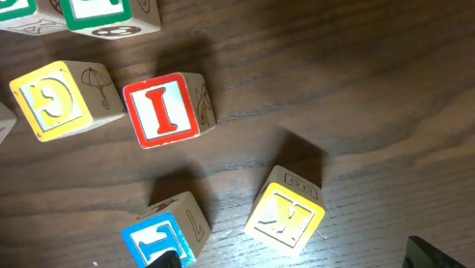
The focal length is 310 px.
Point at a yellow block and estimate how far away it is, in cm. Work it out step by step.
Position in the image: (288, 216)
Opposite edges: (256, 205), (311, 234)
Span in pixels = sqrt((311 - 256)**2 + (234 - 205)**2) = 62 px
Real span ~ 3.0 cm
Distance = focal length * real span / span in pixels = 310 * 3.0 / 62 = 15.0 cm
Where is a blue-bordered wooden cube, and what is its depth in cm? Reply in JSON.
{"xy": [172, 228], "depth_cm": 15.5}
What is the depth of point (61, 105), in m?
0.14
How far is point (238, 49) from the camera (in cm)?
16.4
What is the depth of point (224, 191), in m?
0.18
